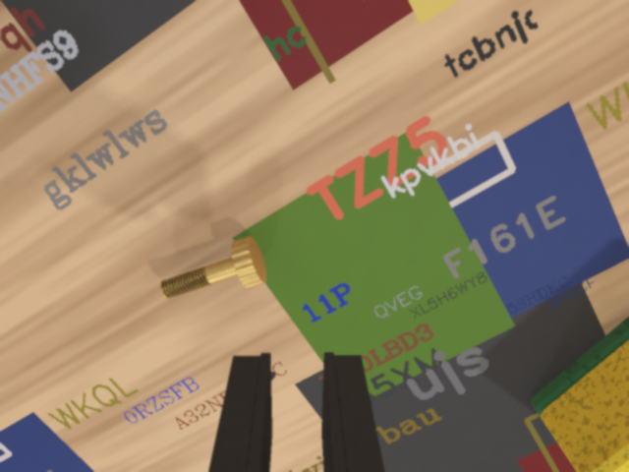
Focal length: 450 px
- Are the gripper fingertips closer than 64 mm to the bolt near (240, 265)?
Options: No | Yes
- Yes
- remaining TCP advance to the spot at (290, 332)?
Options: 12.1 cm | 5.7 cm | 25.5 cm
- 5.7 cm
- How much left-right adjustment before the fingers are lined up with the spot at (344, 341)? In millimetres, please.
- right by 15 mm
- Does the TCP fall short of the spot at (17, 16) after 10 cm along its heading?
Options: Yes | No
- No
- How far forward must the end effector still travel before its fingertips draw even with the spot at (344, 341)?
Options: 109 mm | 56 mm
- 56 mm
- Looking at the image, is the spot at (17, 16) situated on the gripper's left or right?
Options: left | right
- left
